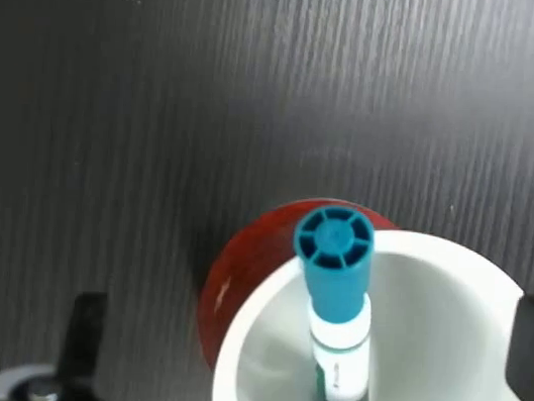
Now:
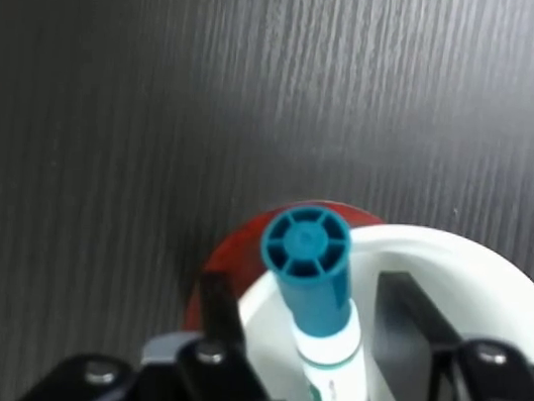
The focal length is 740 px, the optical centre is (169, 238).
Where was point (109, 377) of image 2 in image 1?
on the gripper
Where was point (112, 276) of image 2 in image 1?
[129, 269]
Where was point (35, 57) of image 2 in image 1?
[58, 65]
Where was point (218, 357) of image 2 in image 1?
on the gripper
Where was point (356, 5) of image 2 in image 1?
[359, 16]
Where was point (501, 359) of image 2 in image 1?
on the gripper
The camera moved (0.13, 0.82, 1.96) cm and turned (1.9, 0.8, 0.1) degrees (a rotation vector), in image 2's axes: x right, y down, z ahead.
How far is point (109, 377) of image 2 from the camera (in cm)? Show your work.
In image 1: it moves with the camera, so can't triangulate
Depth ≈ 11.8 cm
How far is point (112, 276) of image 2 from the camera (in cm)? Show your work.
In image 1: (129, 269)
Lens distortion: small
Without the rotation = (129, 269) rotated by (-1.9, -0.8, -0.1) degrees = (119, 294)
Parallax in y = 294 − 276 = 18 px
Pixels from centre = 294 − 238 = 56 px
Depth = (focal length × move down − pixels from centre × move ahead) ÷ parallax = (740 × 0.82 − 56 × 1.96) ÷ 18 = (606.8 − 109.76) ÷ 18 = 497.04 ÷ 18 = 27.6 cm
